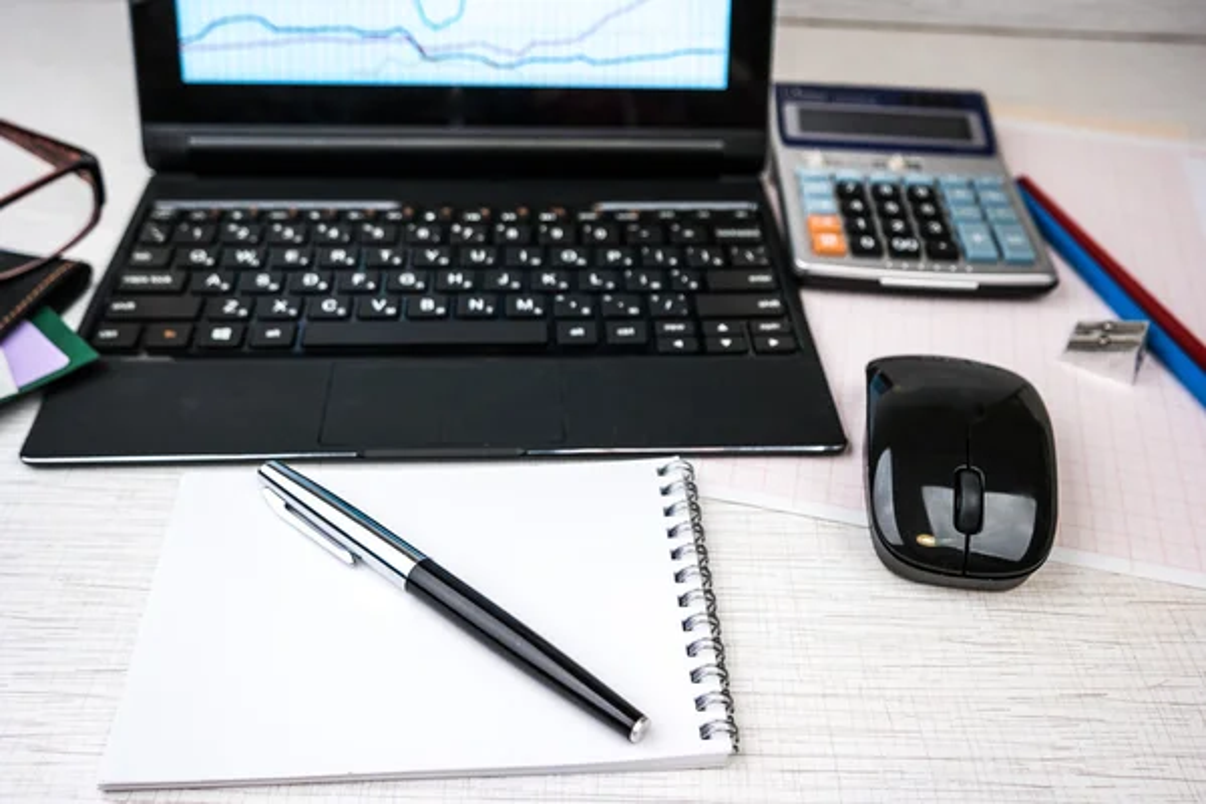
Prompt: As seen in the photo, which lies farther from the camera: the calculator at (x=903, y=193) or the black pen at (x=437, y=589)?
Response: The calculator is further.

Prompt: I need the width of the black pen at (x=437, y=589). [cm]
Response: About 1 centimetre, judging by the image.

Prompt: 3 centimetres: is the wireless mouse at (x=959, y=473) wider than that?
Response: yes

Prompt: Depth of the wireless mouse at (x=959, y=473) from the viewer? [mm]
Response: 519 millimetres, roughly.

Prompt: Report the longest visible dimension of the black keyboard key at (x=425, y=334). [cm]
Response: close to 8 centimetres

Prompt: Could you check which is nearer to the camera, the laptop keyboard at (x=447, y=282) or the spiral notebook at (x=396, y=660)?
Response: Going with the spiral notebook.

